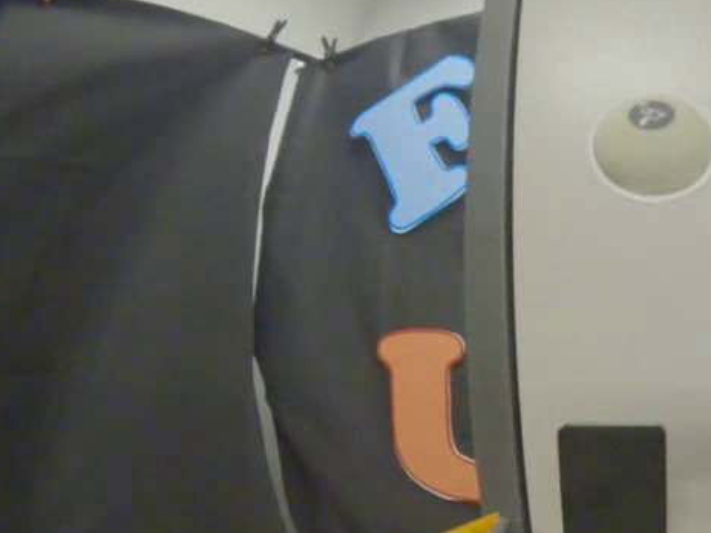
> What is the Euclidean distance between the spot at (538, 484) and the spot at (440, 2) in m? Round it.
~1.72 metres
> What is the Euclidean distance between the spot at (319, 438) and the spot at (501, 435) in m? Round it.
~0.71 metres
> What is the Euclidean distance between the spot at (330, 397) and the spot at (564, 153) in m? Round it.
~0.73 metres
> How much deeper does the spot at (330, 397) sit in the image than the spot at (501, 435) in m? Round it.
~0.66 metres
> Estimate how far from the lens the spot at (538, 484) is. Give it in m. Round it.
~0.16 metres
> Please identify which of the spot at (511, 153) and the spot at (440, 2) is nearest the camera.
the spot at (511, 153)
